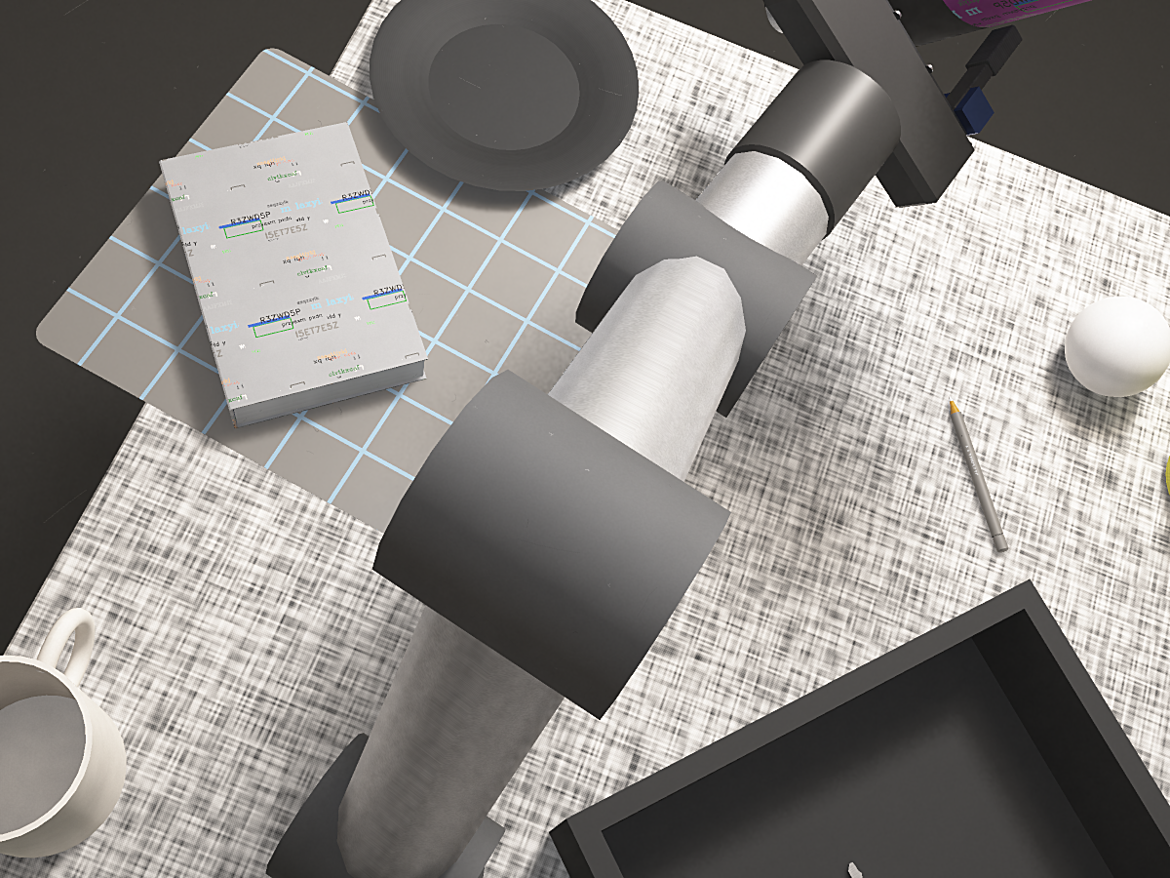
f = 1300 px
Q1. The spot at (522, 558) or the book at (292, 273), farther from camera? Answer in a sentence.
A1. Of the spot at (522, 558) and the book at (292, 273), the camera is farther from the book at (292, 273).

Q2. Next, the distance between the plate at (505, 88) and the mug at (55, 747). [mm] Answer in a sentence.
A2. The plate at (505, 88) and the mug at (55, 747) sit about 512 millimeters from each other.

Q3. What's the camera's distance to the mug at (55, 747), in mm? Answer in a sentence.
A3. The mug at (55, 747) is at a depth of 701 millimeters.

